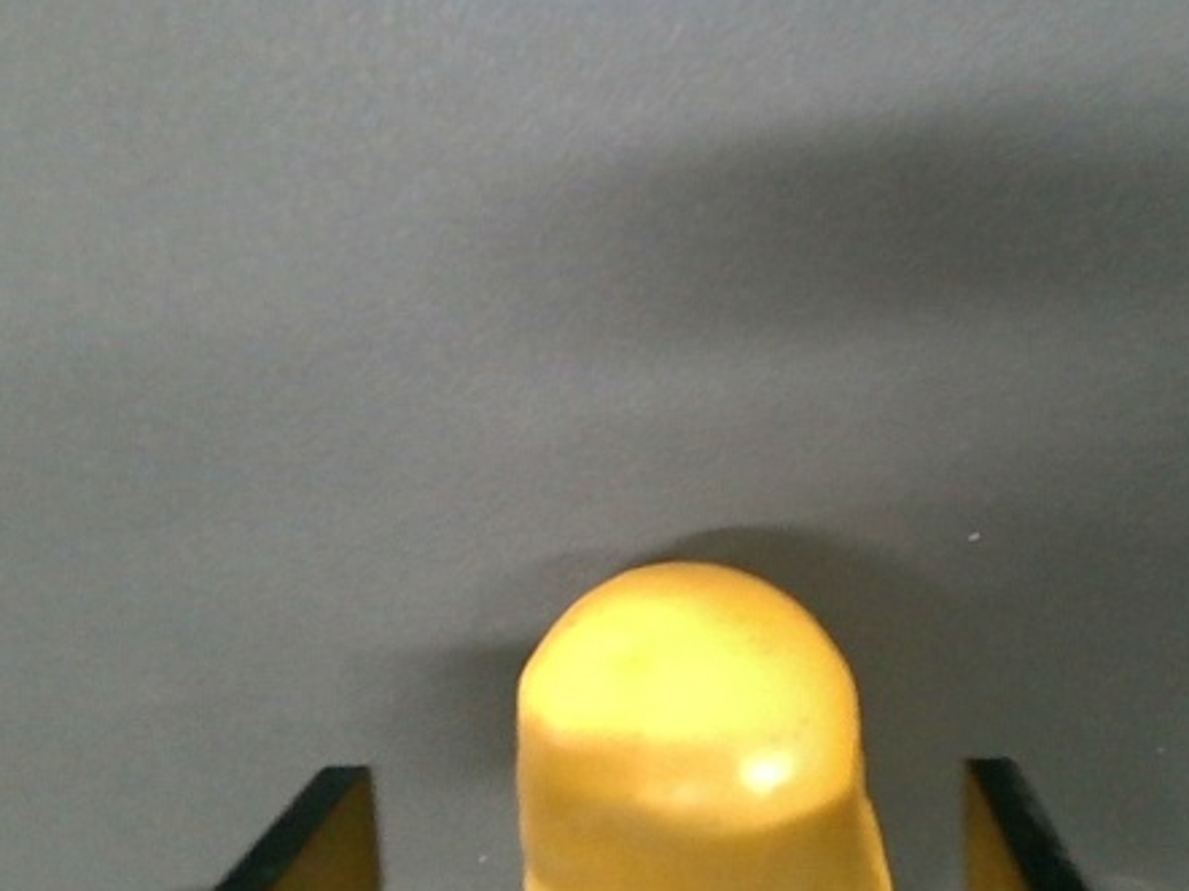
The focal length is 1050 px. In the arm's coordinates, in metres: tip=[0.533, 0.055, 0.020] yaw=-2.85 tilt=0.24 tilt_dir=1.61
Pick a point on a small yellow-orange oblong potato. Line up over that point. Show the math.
Small yellow-orange oblong potato: at (703, 816)
Where the gripper would land: (674, 834)
Gap right in the picture: about 0.007 m
Gap up in the picture: about 0.021 m
Picture right, in the arm's axes = (cos(yaw), sin(yaw)) = (cos(-2.85), sin(-2.85)) = (-0.958, -0.287)
Picture up, in the arm's axes = (-sin(yaw), cos(yaw)) = (0.287, -0.958)
Move = gap right * picture right + gap up * picture up = 0.007 * (-0.958, -0.287) + 0.021 * (0.287, -0.958) = (-0.001, -0.022) m
Target = tip + move = (0.533, 0.055) + (-0.001, -0.022) = (0.532, 0.033) m
Length of the move = sqrt((-0.001)^2 + (-0.022)^2) = 0.022 m
Lined up before the move (within 0.02 m)? 0.022 >= 0.02, so no
